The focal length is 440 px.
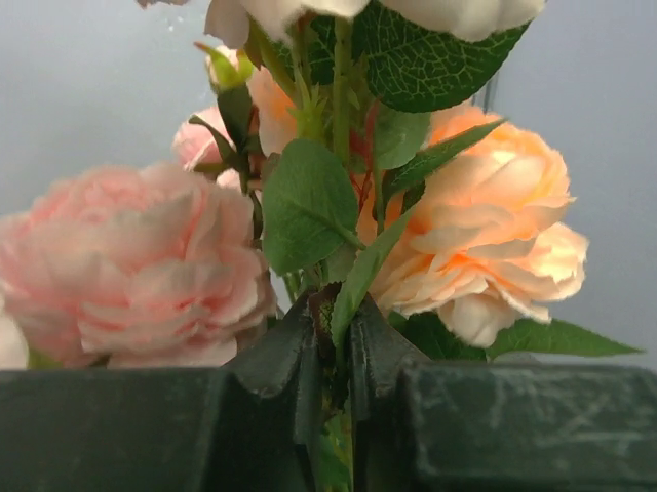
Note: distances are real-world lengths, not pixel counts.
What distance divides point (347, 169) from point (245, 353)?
1.97 inches

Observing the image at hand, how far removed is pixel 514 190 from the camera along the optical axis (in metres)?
0.118

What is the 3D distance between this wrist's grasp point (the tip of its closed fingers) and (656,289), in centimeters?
52.2

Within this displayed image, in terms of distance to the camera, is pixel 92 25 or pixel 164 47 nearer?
pixel 92 25

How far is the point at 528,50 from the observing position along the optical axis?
61.0cm

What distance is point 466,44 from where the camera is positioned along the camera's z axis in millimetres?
95

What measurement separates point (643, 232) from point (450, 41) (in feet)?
1.762

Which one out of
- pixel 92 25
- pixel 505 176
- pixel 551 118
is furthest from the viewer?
pixel 551 118

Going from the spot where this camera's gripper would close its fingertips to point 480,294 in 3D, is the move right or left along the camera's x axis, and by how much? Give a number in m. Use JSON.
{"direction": "right", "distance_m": 0.041}

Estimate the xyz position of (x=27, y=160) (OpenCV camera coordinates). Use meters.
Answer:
(-0.345, -0.098, 0.514)

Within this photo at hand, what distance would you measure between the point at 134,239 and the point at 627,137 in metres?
0.570

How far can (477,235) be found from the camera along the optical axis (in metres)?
0.117

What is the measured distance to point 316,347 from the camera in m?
0.104

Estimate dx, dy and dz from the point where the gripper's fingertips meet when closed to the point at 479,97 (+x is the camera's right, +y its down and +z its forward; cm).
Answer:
(23.6, -25.1, 53.8)

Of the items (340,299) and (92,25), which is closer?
(340,299)

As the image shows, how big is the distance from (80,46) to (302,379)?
549mm

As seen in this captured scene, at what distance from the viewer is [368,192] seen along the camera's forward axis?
4.59 inches

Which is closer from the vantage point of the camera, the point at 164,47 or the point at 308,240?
the point at 308,240

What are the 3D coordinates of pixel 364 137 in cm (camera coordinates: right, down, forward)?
(0.9, -2.8, 11.3)

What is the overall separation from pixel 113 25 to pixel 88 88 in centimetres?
7.6

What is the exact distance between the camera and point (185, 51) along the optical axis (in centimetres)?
53.4

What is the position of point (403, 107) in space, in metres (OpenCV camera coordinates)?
(0.018, -0.034, 0.108)

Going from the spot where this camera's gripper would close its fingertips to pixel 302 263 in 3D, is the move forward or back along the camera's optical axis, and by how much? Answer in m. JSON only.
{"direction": "back", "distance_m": 0.045}

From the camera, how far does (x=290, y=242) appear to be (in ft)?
0.335

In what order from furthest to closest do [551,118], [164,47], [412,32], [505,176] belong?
1. [551,118]
2. [164,47]
3. [505,176]
4. [412,32]

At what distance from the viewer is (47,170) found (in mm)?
526

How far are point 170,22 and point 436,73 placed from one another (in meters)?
0.513
